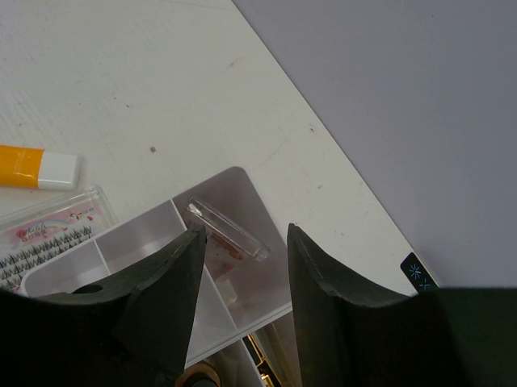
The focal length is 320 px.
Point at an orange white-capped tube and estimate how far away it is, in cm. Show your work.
Position in the image: (26, 167)
Opposite edges: (36, 188), (40, 149)
Apparent span = sqrt((40 - 36)^2 + (188 - 149)^2) = 39 px
True span: about 3.4 cm
Depth = focal length * true span / apparent span = 320 * 3.4 / 39 = 27.9 cm
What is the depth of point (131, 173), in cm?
31.4
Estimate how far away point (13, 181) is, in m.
0.261
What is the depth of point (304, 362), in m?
0.097
